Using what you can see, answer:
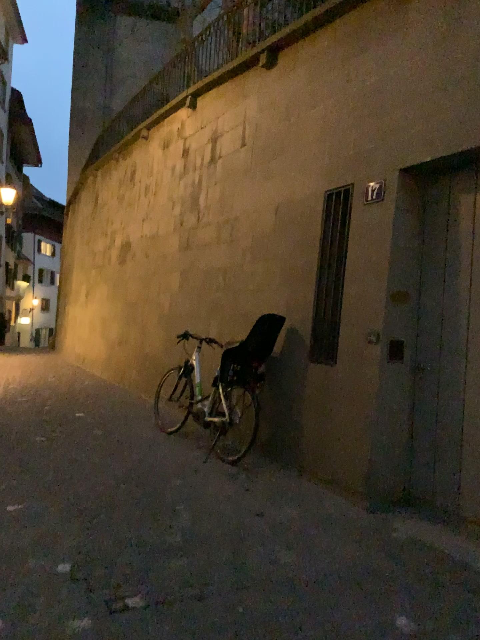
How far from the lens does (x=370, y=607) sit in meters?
2.42

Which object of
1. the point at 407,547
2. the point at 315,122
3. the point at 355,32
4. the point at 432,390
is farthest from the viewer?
the point at 315,122

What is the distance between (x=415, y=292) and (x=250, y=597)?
89.0 inches

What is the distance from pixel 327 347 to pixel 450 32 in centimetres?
235

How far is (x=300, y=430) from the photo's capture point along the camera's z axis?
4.49 m

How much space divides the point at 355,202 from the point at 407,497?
2.19 metres

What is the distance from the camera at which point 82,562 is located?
8.99 ft

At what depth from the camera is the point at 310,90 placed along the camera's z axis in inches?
188

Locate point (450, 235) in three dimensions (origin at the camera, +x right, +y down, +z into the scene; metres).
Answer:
(1.42, -0.52, 3.58)

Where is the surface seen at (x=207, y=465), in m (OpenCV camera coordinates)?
(-0.26, 1.27, 4.43)

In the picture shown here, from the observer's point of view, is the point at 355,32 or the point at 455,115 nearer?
the point at 455,115

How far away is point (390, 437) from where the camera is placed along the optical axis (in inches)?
148

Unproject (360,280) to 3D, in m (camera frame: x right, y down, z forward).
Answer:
(0.90, -0.24, 3.94)

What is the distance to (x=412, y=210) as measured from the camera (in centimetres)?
373

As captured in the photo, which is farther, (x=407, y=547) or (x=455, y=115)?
(x=455, y=115)

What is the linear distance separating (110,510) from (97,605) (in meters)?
1.10

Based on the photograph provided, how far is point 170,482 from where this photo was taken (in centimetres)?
399

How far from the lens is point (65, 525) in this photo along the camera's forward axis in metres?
3.19

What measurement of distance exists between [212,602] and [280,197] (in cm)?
353

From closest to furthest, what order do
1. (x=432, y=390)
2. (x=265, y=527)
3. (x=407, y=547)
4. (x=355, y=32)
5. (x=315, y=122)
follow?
1. (x=407, y=547)
2. (x=265, y=527)
3. (x=432, y=390)
4. (x=355, y=32)
5. (x=315, y=122)

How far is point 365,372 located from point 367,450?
0.54 metres

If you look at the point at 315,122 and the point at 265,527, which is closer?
the point at 265,527

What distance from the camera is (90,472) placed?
416 centimetres
